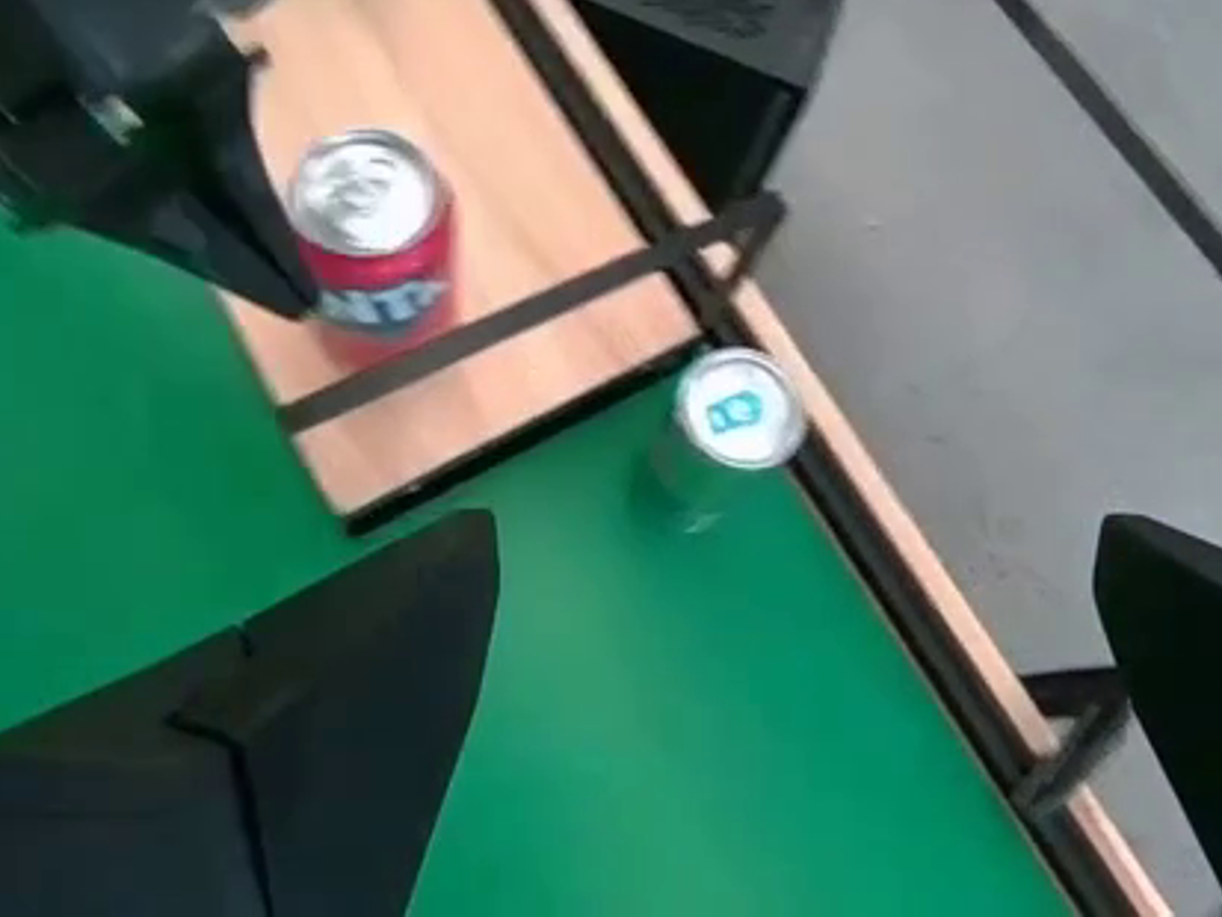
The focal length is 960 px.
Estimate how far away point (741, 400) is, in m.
0.40
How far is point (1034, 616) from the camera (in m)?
1.43
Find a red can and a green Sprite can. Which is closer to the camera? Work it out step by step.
Red can: pixel (368, 196), depth ≈ 34.7 cm
Green Sprite can: pixel (732, 433), depth ≈ 39.1 cm
Comparison: 34.7 < 39.1
Closer to the camera: red can
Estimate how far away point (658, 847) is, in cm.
44.9
